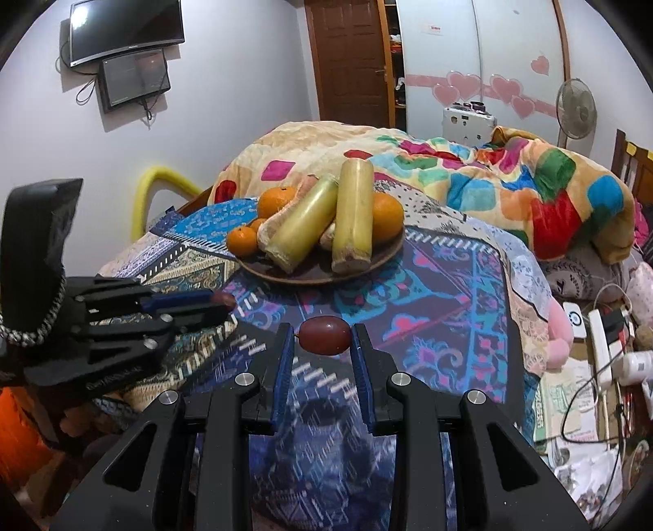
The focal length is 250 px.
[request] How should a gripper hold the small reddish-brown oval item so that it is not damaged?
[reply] Gently, with light, even pressure
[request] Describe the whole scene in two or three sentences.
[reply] A colourful bedroom has a bed covered in patterned fabrics, with a plate of fruit resting on a blue patterned cloth. Black mechanical grippers reach in from the front and the left. Behind the bed are a brown door, white cabinet doors decorated with pink hearts, and a screen mounted on the wall.
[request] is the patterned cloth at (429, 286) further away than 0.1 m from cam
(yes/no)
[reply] yes
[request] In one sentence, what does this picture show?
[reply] Black gripper jaws hold a small reddish-brown oval item above a patterned cloth in a bedroom, with a plate of fruit beyond it.
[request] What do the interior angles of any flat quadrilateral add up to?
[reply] They add up to 360 degrees.
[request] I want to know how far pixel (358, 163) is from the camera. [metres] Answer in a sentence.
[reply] It's roughly 0.220 m from the lens.
